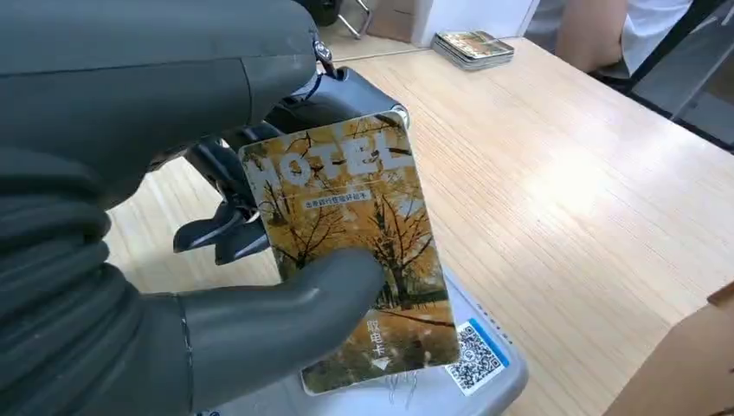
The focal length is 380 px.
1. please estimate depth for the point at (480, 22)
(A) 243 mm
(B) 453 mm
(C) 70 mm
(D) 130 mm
(B) 453 mm
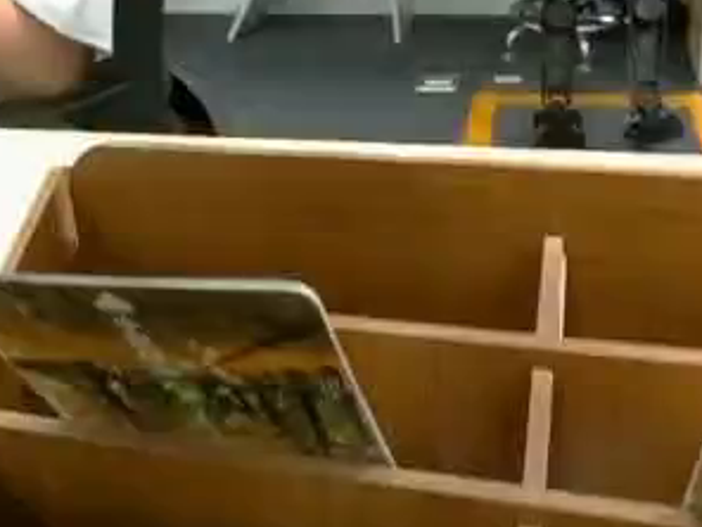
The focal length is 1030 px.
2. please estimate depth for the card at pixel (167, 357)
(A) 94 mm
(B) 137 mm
(B) 137 mm
